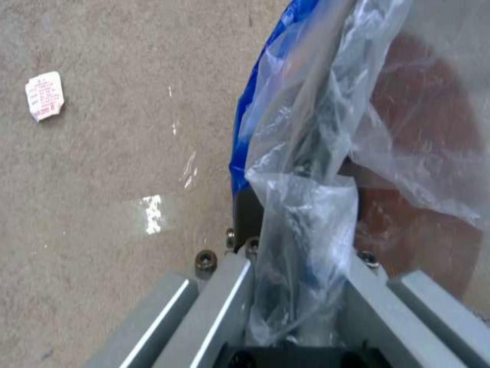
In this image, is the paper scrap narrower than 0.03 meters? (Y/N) N.
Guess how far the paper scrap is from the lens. 0.35 meters.
